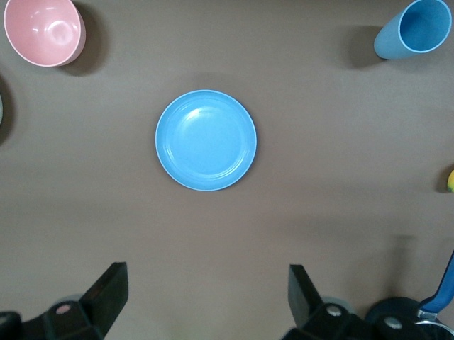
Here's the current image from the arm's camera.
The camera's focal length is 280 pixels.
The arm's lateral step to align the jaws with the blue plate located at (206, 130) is 3.1cm to the left.
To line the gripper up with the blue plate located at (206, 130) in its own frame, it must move 9.5cm up.
